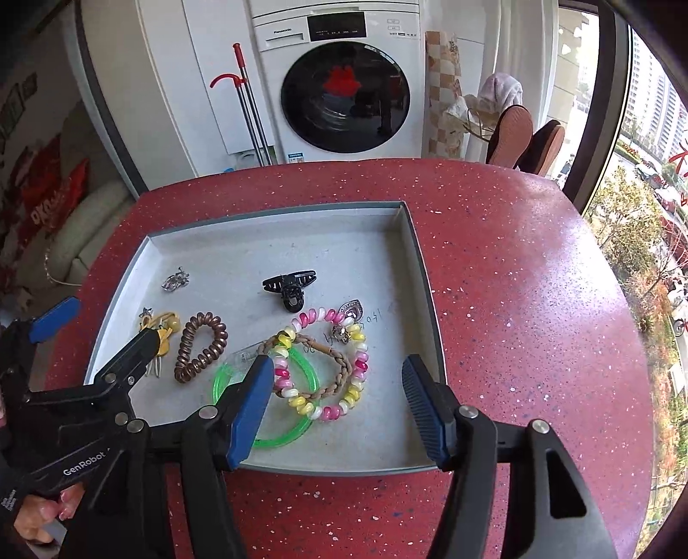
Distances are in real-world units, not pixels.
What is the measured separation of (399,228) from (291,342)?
14.8cm

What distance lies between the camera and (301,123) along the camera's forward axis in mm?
912

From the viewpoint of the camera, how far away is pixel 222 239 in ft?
0.844

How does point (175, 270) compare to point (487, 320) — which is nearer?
point (487, 320)

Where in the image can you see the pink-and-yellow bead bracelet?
(359, 369)

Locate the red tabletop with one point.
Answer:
(516, 301)

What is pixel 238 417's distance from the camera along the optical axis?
0.073 metres

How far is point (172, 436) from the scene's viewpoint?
0.064m

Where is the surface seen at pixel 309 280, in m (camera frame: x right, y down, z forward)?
(-0.022, -0.011, 0.215)

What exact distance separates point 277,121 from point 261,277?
980 mm

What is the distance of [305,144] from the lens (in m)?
0.999

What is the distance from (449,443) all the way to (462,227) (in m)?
0.239

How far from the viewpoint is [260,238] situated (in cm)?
25.6

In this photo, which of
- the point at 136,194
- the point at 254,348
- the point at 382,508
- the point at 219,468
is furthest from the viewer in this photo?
the point at 136,194

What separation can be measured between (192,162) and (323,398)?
3.180ft

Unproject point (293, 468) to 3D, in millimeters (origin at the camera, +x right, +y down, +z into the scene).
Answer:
(-28, 112, 141)

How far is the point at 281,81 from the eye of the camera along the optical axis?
74.8 cm

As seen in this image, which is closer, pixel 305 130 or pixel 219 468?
pixel 219 468

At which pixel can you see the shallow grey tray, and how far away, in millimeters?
[423, 275], 177 millimeters

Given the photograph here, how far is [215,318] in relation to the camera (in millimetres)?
194

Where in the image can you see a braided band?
(331, 387)
